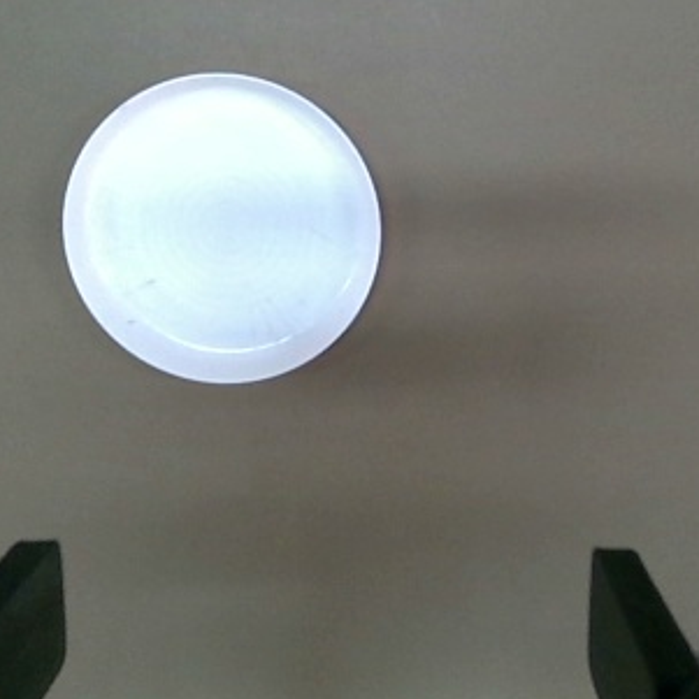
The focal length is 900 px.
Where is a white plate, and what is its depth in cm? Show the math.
Position in the image: (219, 210)
Endpoints: (63, 228), (379, 228)
Apparent size = 379 − 63 = 316 px
Physical size ≈ 18.5 cm
Distance = focal length × physical size ÷ apparent size = 900 × 18.5 ÷ 316 = 52.7 cm
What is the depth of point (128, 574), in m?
0.584
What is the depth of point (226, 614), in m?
0.591
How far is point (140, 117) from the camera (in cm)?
52.0
